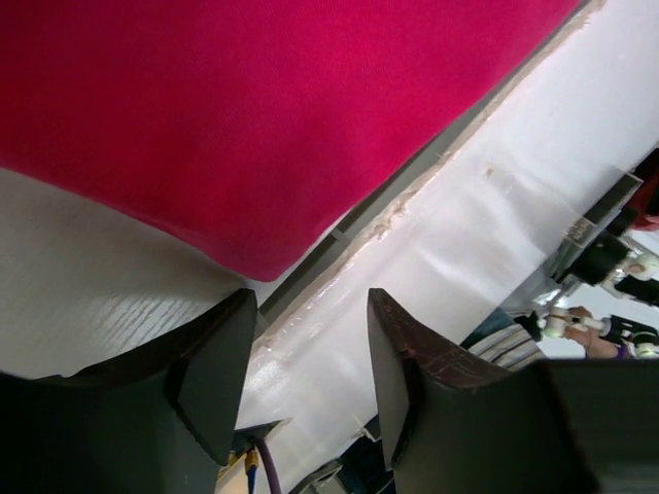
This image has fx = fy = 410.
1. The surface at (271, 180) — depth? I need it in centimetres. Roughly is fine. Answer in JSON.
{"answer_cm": 10}
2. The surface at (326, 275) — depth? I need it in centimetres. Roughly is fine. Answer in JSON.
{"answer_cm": 17}
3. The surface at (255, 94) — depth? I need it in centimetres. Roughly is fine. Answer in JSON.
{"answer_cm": 8}
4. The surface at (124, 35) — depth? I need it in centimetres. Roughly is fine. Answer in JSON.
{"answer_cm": 6}
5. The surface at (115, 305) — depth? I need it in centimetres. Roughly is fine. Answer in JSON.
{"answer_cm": 11}
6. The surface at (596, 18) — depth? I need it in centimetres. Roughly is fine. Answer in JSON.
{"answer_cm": 17}
